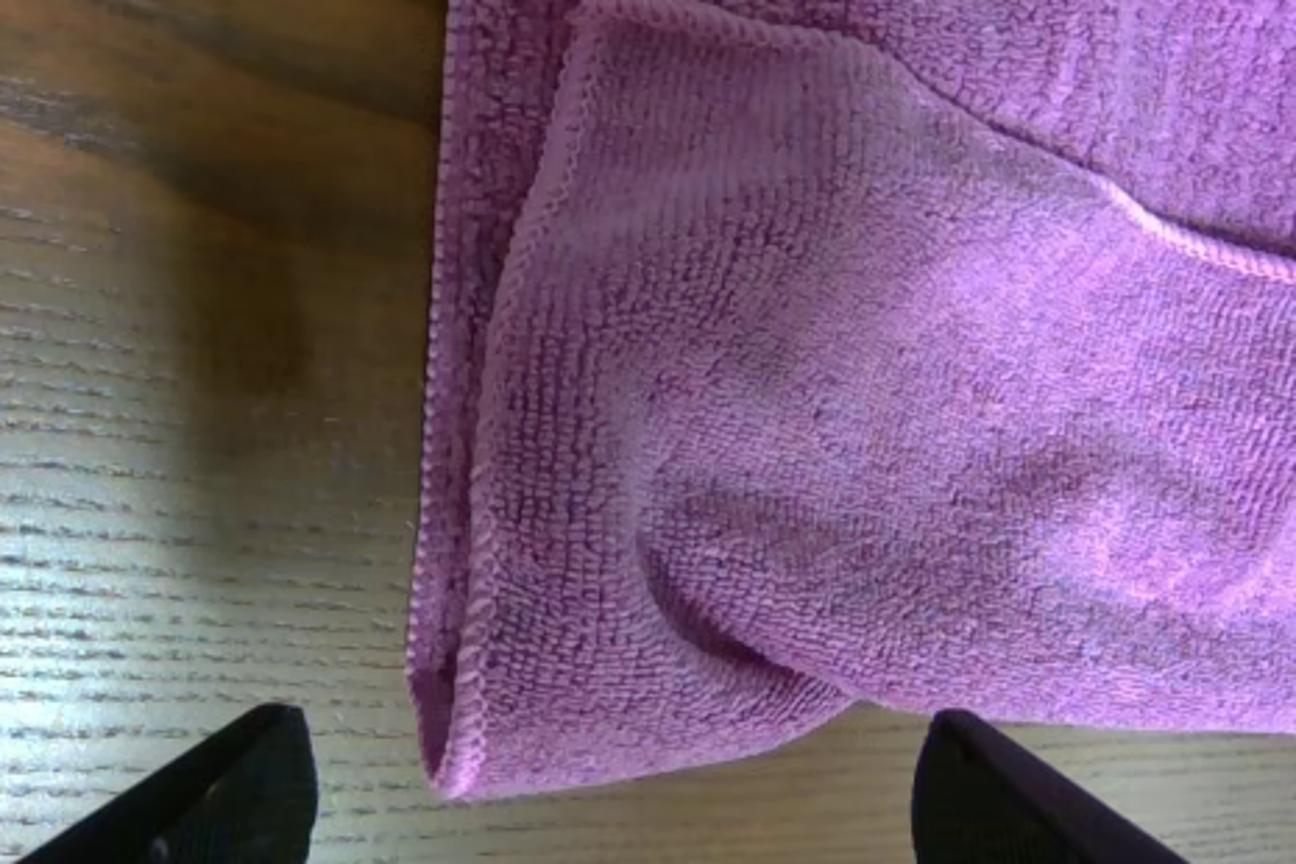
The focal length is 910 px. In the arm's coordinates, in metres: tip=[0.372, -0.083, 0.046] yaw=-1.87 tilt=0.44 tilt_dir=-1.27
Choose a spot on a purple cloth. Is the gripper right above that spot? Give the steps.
Purple cloth: pixel (918, 436)
Going straight down, the gripper lands at: (541, 671)
Offset right in the image: about 0.072 m
Offset up in the image: about 0.022 m
Image right, in the arm's axes = (cos(yaw), sin(yaw)) = (cos(-1.87), sin(-1.87)) = (-0.295, -0.956)
Image up, in the arm's axes = (-sin(yaw), cos(yaw)) = (0.956, -0.295)
Move = offset right * image right + offset up * image up = 0.072 * (-0.295, -0.956) + 0.022 * (0.956, -0.295) = (0.000, -0.075) m
Goal = tip + move = (0.372, -0.083) + (0.000, -0.075) = (0.372, -0.158) m
Distance to move = sqrt(0.000^2 + (-0.075)^2) = 0.075 m
Lined up (within 0.02 m)? 0.075 >= 0.02, so no
